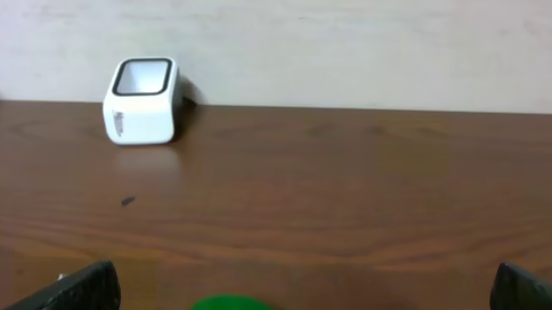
[request] please estimate depth for pixel column 457, row 186
Report lengths in centimeters. Round it.
[reply] 42cm
[request] please estimate depth for pixel column 397, row 225
Report lengths in centimeters. Round it.
[reply] 36cm
[request] please estimate depth for pixel column 492, row 238
Report lengths in centimeters. Round it.
[reply] 34cm
[request] please estimate depth for pixel column 57, row 171
Report lengths in centimeters. Round it.
[reply] 47cm
[request] please estimate depth for pixel column 366, row 35
Report lengths in centimeters. Round it.
[reply] 56cm
